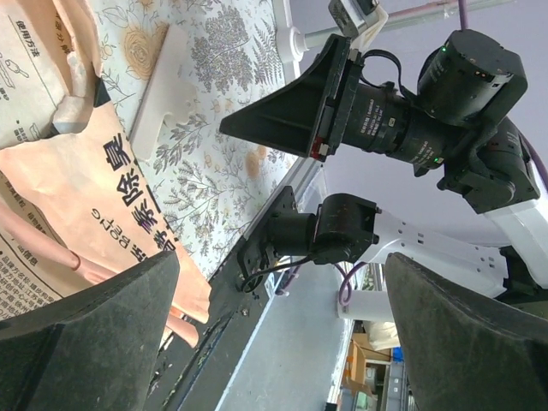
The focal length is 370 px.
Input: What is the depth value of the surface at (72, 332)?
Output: 3.0 inches
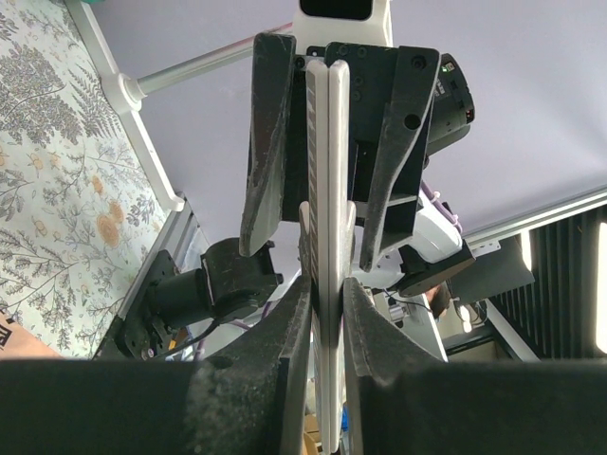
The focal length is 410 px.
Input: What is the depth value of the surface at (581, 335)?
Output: 134.5 inches
